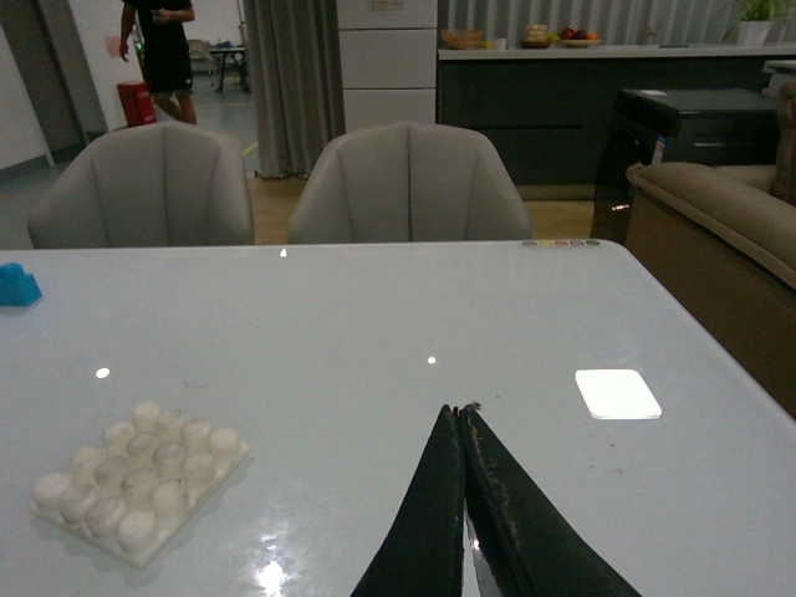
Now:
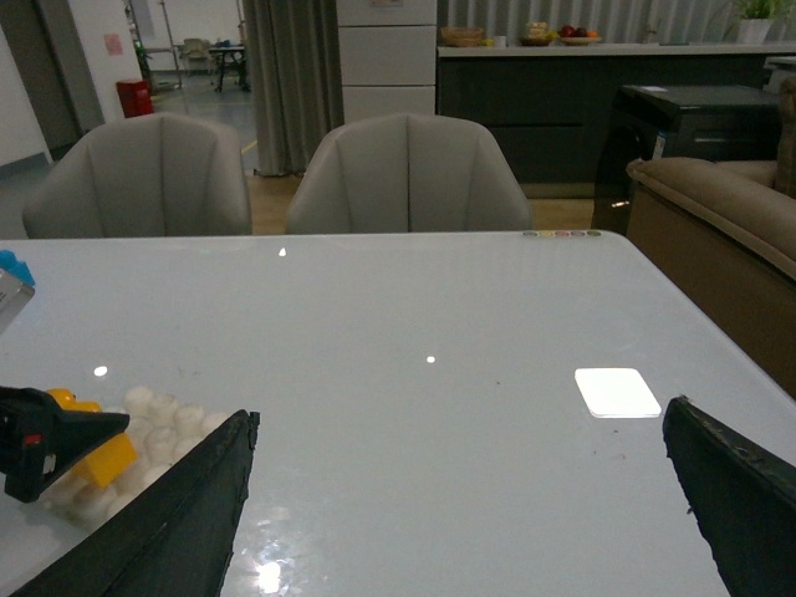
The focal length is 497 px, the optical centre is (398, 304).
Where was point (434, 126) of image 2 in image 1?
[435, 135]
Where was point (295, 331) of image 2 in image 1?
[298, 343]
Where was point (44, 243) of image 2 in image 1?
[49, 252]
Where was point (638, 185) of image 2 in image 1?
[638, 190]
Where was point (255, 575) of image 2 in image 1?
[261, 589]
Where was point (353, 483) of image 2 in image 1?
[356, 497]
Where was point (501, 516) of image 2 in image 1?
hidden
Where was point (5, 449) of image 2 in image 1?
moved
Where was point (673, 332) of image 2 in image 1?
[670, 344]
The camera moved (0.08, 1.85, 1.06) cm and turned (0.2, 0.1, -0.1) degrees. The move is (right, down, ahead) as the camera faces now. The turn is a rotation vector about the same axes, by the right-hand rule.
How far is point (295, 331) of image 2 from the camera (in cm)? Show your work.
Same point in image 1: (298, 343)
Lens distortion: small
With the camera's turn undone = (298, 343) rotated by (-0.2, -0.1, 0.1) degrees = (297, 345)
Shift in y = 345 - 331 = 14 px
Pixels from centre = 345 - 304 = 41 px
Depth = (focal length * move down - pixels from centre * move ahead) / shift = (497 * 1.85 - 41 * 1.06) / 14 = (919.45 - 43.46) / 14 = 875.99 / 14 = 62.6 cm
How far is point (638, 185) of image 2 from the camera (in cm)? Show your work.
Same point in image 1: (638, 190)
Lens distortion: small
With the camera's turn undone = (638, 190) rotated by (-0.2, -0.1, 0.1) degrees = (637, 192)
Shift in y = 192 - 185 = 7 px, too small to triangulate
Depth by eye ≈ 145.9 cm
